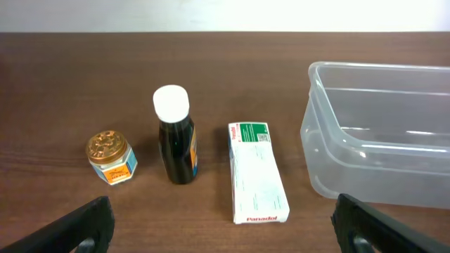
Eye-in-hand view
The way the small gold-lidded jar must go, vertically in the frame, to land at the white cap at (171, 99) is up.
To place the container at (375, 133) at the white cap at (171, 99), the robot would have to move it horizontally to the left in the image.
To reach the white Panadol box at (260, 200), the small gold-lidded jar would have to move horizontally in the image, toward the right.
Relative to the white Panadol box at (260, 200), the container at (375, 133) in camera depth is farther.
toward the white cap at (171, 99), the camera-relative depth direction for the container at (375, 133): closer
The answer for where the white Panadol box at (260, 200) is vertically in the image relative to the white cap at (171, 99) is down.
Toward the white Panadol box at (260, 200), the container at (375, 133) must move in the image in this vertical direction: down.
